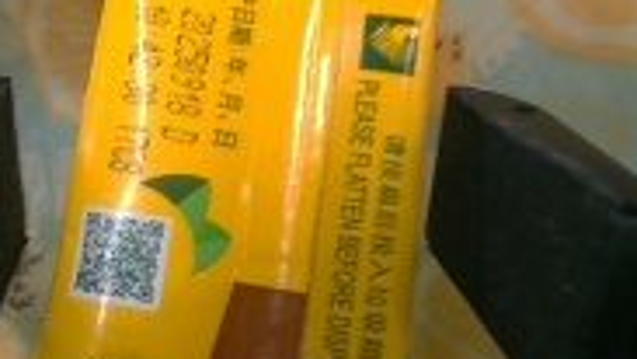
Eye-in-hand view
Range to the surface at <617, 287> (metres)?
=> 0.081 m
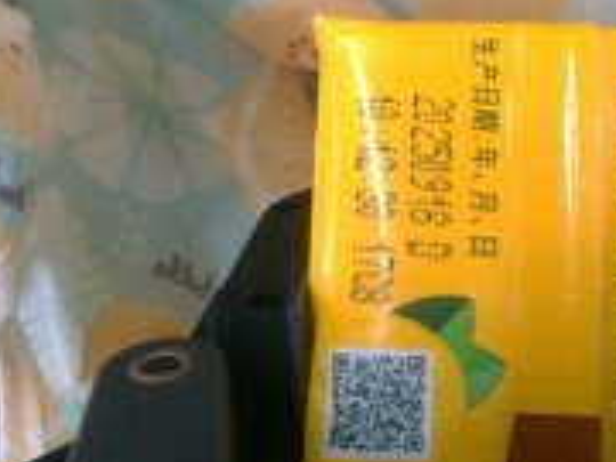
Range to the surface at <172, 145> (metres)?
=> 0.166 m
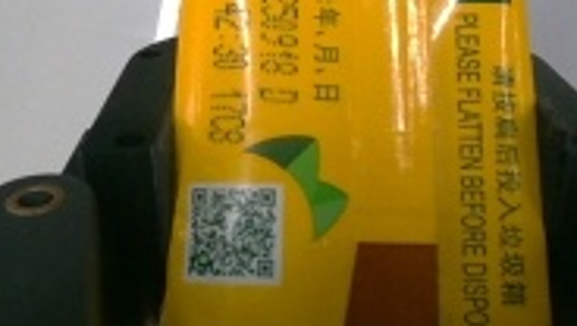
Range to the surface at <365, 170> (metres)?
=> 0.083 m
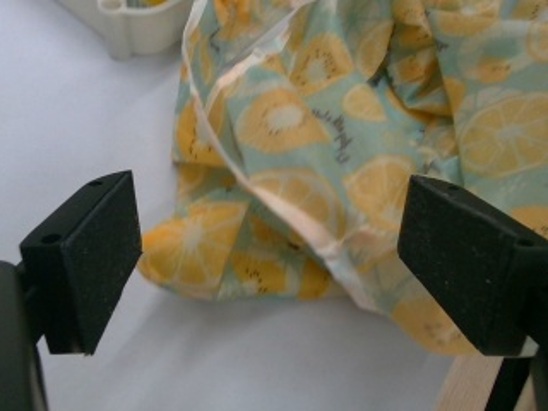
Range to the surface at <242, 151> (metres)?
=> 0.156 m
